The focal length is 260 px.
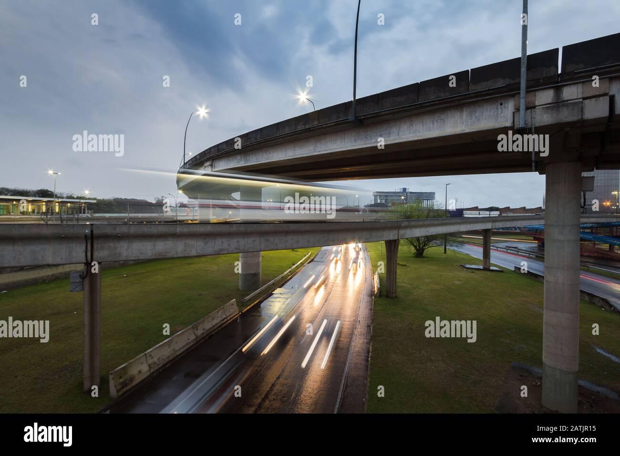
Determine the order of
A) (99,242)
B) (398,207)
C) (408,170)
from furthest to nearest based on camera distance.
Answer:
(398,207) > (408,170) > (99,242)

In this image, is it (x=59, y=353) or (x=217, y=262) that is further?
(x=217, y=262)

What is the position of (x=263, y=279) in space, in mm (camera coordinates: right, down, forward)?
(-4424, 4923, 24938)

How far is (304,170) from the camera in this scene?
55.9 feet

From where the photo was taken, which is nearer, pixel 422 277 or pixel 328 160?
pixel 328 160

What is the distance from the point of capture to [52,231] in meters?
7.84

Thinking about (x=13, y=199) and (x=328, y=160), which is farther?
(x=13, y=199)

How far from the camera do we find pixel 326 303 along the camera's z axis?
18.4m

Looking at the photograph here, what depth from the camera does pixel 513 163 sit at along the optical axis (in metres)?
12.8

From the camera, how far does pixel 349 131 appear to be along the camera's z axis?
11164 millimetres

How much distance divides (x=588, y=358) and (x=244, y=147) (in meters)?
19.5

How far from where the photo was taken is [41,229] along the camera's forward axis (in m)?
7.71

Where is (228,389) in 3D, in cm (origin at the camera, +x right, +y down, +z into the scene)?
(-280, 553, 898)

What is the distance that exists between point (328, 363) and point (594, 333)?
14513mm

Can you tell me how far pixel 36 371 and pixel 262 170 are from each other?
1381 cm

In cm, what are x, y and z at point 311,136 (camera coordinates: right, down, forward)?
(8, -435, 1248)

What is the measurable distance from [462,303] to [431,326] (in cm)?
611

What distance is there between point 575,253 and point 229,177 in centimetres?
1674

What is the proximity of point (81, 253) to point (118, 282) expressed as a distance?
18505 millimetres

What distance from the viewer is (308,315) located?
53.1ft

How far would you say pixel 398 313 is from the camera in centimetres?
1669

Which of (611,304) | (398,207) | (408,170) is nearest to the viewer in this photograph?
(408,170)
